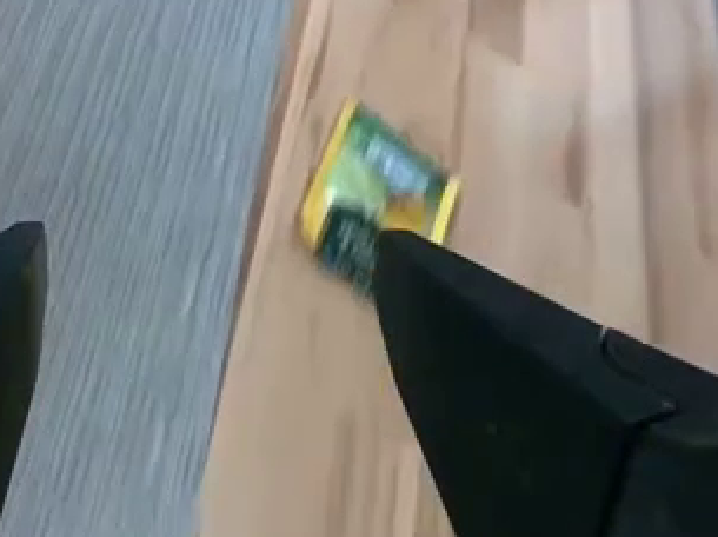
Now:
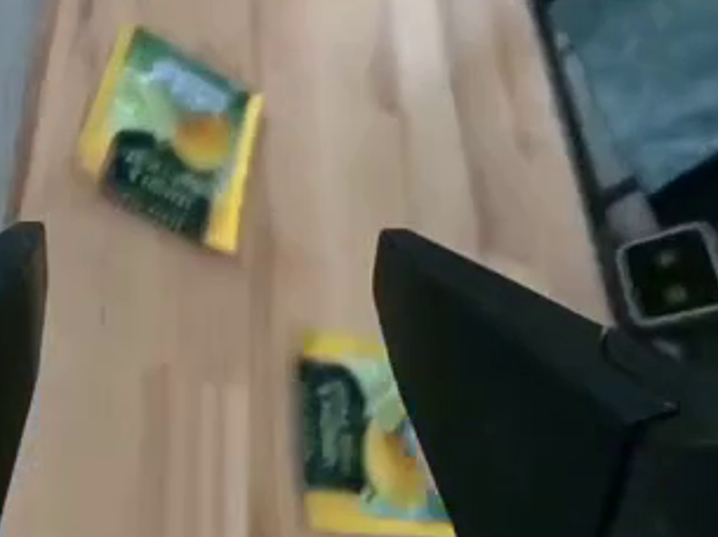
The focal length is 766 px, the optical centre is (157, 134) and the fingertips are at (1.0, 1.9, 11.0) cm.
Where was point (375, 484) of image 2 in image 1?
out of view
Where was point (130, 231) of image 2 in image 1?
[337, 299]
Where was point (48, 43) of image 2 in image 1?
[282, 114]
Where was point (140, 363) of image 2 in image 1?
[334, 412]
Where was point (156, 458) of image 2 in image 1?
[340, 497]
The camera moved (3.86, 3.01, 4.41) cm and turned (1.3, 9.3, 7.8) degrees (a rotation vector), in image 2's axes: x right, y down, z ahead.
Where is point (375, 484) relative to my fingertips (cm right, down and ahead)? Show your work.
Match in image 1: out of view, so can't triangulate
Depth by eye ≈ 26.6 cm
Right of the camera = (x - centre x) * depth / focal length = (375 - 157) * 26.6 / 766 = 7.6 cm
Down from the camera = (y - centre y) * depth / focal length = (484 - 134) * 26.6 / 766 = 12.2 cm
From the fingertips = (right, down, depth) - fingertips = (7.6, 12.2, 26.6) - (1.0, 1.9, 11.0) = (6.6, 10.3, 15.6) cm
Between the fingers? no
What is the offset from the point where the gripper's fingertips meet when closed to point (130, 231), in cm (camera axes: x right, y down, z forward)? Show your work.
Match in image 1: (337, 299)
Lens distortion: small
With the camera's turn undone = (337, 299) rotated by (-1.3, -9.3, -7.8) degrees = (232, 296)
Parallax in x = 232 - 130 = 102 px
Pixels from centre = 232 - 157 = 75 px
Depth = (focal length * move right - pixels from centre * move ahead) / parallax = (766 * 3.86 - 75 * 4.41) / 102 = (2956.76 - 330.75) / 102 = 2626.01 / 102 = 25.7 cm
Right of the camera = (x - centre x) * depth / focal length = (130 - 157) * 25.7 / 766 = -0.9 cm
Down from the camera = (y - centre y) * depth / focal length = (231 - 134) * 25.7 / 766 = 3.3 cm
From the fingertips = (right, down, depth) - fingertips = (-0.9, 3.3, 25.7) - (1.0, 1.9, 11.0) = (-1.9, 1.4, 14.7) cm
Between the fingers? no
